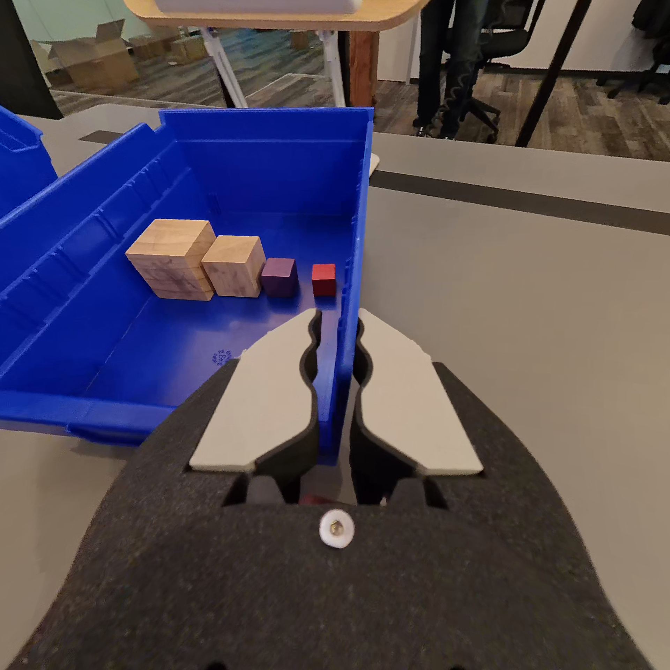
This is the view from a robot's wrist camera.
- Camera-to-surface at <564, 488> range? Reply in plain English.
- Somewhere near 16.3 cm.
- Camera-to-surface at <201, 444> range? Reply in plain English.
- Somewhere near 6.7 cm.
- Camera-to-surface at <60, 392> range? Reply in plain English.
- Somewhere near 18.9 cm.
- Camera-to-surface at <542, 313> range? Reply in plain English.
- Somewhere near 23.9 cm.
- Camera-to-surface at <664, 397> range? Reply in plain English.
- Somewhere near 19.1 cm.
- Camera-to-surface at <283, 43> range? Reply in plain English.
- Somewhere near 461.5 cm.
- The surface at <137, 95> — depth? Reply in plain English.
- It's roughly 319.8 cm from the lens.
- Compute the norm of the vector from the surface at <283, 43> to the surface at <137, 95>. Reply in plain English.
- I'd say 287.4 cm.
